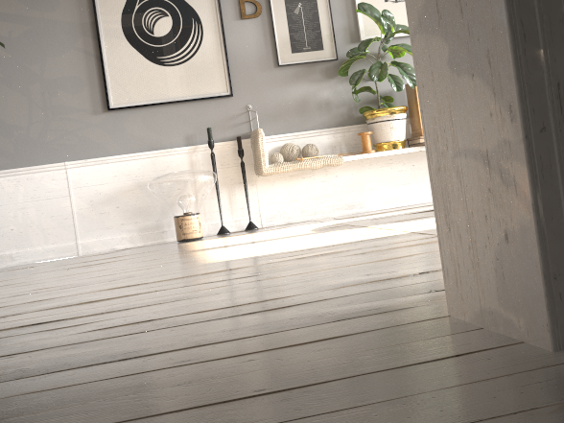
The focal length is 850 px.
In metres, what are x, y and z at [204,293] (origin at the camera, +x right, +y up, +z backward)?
(-0.23, -0.24, -2.58)

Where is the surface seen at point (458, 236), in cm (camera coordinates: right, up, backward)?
(32, -5, -154)

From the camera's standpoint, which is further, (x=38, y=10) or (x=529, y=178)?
(x=38, y=10)

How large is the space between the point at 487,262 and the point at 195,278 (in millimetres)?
1744

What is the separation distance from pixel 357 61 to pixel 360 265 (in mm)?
3265

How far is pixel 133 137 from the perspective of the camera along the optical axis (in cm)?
550

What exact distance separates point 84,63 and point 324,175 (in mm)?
1718

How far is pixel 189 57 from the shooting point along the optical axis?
5.53 m

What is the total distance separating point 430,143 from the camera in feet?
5.30

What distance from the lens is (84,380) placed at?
1.55m

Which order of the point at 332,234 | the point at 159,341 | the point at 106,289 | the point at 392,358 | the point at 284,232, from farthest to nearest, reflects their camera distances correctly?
the point at 284,232
the point at 332,234
the point at 106,289
the point at 159,341
the point at 392,358

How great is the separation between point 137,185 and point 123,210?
0.60ft

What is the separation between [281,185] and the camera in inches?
223

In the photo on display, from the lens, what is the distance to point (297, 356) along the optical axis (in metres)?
1.50

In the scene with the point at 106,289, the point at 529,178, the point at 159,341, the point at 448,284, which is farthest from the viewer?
the point at 106,289

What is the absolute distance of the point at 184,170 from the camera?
5560 millimetres

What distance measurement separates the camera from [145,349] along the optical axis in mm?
1755

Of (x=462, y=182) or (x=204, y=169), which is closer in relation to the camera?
(x=462, y=182)

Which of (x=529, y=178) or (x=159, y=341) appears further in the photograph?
(x=159, y=341)

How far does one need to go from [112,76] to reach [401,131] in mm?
1895

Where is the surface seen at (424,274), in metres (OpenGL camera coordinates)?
(0.38, -0.17, -2.28)

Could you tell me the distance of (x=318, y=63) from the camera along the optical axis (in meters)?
5.71

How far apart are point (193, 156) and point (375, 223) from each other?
160 cm
